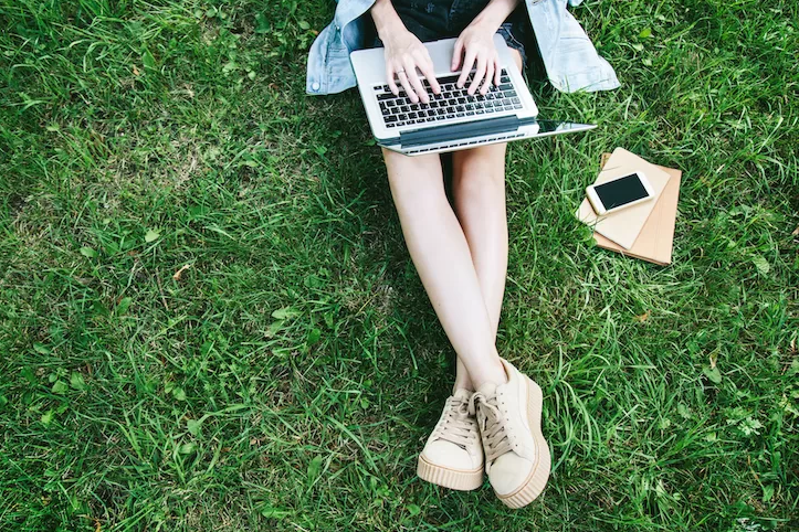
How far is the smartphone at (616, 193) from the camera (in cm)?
250.2
